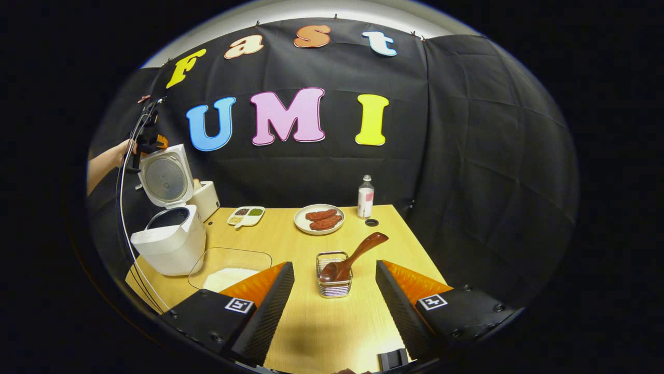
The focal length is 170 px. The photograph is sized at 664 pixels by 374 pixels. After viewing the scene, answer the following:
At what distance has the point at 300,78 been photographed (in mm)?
601

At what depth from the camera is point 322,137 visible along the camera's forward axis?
74.4cm

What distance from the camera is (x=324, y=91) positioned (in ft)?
2.132

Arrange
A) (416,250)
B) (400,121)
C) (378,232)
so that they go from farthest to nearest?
(400,121) > (416,250) > (378,232)

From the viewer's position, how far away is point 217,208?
0.701 m

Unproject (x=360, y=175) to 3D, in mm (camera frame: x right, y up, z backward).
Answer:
(143, 96, -855)

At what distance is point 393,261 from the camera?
422 millimetres

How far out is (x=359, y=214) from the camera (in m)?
0.672

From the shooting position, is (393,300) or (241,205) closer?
(393,300)

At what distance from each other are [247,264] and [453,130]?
1.070 meters

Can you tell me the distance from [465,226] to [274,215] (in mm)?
942

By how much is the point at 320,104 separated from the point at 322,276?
0.757m

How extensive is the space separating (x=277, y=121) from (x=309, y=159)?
26.3 centimetres

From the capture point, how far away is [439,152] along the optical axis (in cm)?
75.7

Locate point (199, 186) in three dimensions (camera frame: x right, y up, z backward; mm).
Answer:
(-626, 28, -592)

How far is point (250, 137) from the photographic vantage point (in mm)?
687

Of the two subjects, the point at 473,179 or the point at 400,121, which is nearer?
the point at 473,179

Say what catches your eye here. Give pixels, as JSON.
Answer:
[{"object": "bare forearm", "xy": [104, 163]}]
